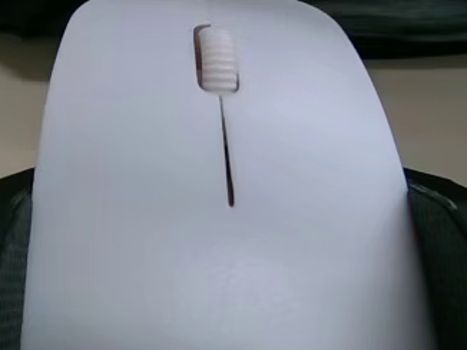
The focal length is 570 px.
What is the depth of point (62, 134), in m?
0.084
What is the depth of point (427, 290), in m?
0.074
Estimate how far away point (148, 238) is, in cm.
7.4
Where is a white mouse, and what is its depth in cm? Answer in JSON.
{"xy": [227, 317], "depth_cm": 6.9}
